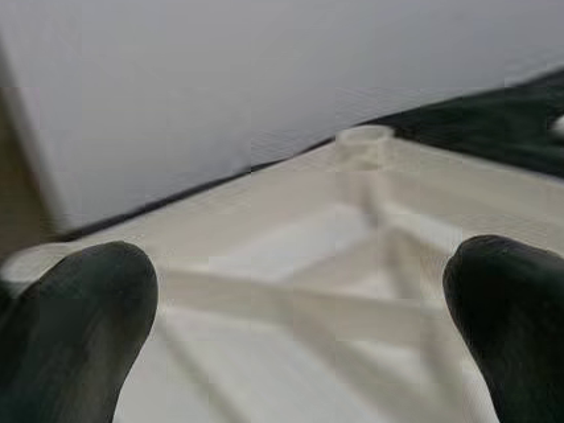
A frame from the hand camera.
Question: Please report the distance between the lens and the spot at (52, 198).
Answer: 48.3 cm

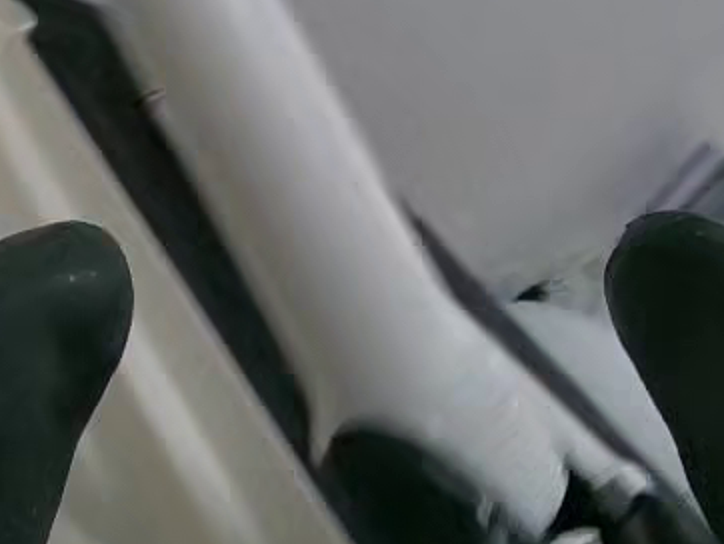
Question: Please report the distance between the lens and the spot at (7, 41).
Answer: 43.1 cm

